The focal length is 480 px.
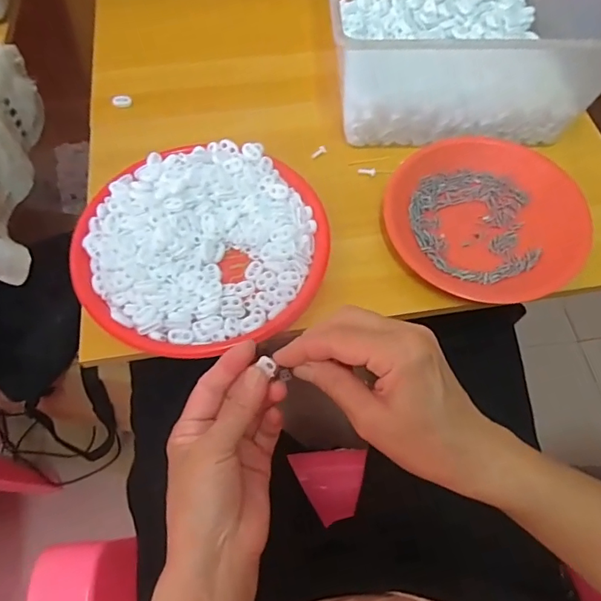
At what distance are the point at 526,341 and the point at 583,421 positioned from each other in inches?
7.12

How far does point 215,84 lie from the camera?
59.8cm

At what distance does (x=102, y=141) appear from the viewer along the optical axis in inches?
21.56

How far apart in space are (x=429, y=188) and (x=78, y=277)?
364mm

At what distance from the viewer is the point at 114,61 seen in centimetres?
58.6

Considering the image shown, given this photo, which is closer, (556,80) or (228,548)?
(228,548)

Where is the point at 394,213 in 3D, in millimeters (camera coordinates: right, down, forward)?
(94, -87, 477)

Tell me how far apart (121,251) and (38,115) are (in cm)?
35.3

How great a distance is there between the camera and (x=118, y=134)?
55.6 cm

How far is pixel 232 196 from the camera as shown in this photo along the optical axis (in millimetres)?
482

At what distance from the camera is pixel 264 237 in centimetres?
46.8

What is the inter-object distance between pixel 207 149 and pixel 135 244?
13.1 cm

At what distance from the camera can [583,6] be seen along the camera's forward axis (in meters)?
0.49

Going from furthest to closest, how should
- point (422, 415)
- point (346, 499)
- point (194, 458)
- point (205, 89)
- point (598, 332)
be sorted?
1. point (598, 332)
2. point (205, 89)
3. point (346, 499)
4. point (194, 458)
5. point (422, 415)

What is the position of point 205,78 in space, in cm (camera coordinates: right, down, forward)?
(-11.8, -27.8, 59.7)

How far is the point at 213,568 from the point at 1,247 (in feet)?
1.37

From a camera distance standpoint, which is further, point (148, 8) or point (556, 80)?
point (148, 8)

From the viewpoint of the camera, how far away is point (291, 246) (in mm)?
465

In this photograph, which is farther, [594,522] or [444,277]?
[444,277]

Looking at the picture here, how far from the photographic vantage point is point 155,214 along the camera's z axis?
1.487 ft

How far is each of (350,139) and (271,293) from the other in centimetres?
21.5

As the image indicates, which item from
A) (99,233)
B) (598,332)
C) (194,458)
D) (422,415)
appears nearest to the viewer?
(422,415)

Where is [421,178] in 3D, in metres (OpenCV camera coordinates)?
(0.131, -0.132, 0.515)
